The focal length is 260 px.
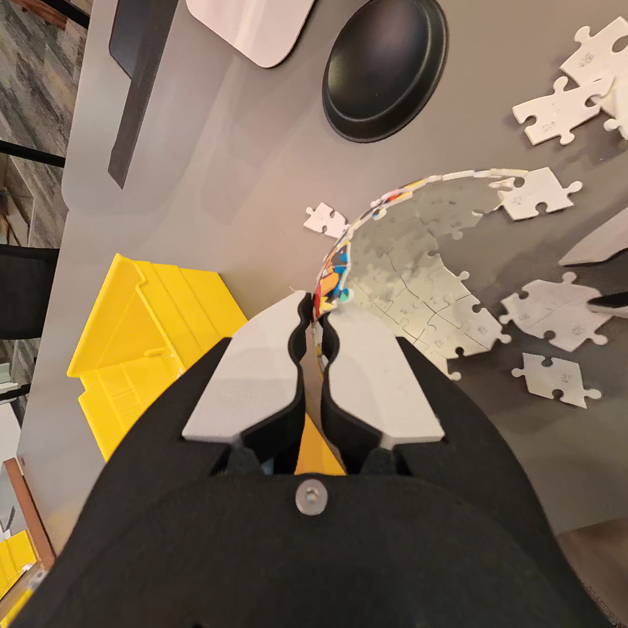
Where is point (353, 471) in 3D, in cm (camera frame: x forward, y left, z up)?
(24.5, -3.7, -14.7)

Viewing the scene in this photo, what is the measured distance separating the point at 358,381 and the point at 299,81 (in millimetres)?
265

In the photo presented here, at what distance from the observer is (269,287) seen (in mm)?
274

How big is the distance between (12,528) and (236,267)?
181.9 centimetres

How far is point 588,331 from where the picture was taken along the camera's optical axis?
15.4cm

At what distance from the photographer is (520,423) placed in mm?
179

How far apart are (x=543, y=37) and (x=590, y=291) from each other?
14.6 centimetres

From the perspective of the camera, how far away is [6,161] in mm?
2567

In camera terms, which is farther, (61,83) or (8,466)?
(61,83)

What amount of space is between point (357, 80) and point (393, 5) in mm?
42

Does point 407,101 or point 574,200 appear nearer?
point 574,200

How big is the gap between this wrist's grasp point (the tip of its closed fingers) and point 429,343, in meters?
0.099

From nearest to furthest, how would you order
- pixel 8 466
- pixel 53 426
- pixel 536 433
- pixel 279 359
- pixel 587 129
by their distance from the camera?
pixel 279 359 → pixel 587 129 → pixel 536 433 → pixel 53 426 → pixel 8 466

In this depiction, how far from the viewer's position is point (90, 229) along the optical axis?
18.09 inches

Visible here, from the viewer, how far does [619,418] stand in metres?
0.154

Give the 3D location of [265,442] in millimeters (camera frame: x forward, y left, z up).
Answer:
(67, 12, -33)

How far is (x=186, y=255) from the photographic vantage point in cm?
33.5

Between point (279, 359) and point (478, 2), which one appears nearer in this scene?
point (279, 359)

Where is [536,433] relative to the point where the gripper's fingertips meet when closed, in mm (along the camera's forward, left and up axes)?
(32, -148, -90)

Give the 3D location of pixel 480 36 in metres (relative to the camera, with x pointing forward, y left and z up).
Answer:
(0.161, -0.102, 0.170)

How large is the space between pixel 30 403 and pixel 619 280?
1.336 meters

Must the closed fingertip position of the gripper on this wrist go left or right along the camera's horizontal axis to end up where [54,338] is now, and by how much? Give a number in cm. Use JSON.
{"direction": "left", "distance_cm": 63.6}

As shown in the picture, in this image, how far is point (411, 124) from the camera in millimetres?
187

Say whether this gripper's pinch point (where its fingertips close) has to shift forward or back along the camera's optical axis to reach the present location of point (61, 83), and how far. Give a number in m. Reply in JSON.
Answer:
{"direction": "forward", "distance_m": 1.668}

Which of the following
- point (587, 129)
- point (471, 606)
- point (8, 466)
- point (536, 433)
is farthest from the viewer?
point (8, 466)

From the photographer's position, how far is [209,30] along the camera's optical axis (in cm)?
26.5

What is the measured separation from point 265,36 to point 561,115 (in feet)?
0.784
